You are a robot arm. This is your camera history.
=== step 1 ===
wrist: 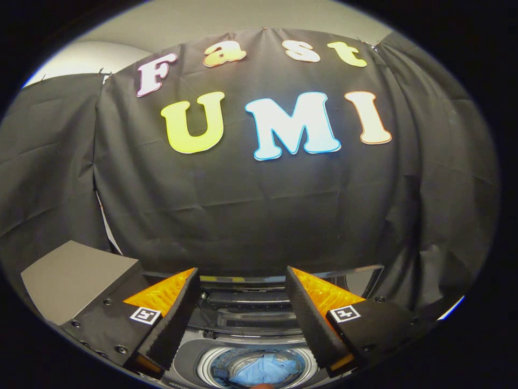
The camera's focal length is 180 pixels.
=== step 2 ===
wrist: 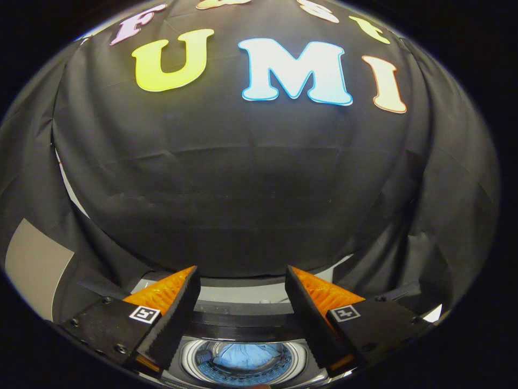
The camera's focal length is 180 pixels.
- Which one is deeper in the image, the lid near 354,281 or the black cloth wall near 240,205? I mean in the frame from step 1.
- The black cloth wall.
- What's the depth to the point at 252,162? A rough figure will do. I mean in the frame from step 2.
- Approximately 63 centimetres.
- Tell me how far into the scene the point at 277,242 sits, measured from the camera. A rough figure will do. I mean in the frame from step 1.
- Approximately 78 centimetres.
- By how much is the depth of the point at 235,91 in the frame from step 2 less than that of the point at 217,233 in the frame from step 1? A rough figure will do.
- 32 centimetres.
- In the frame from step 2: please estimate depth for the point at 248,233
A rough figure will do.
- Approximately 80 centimetres.
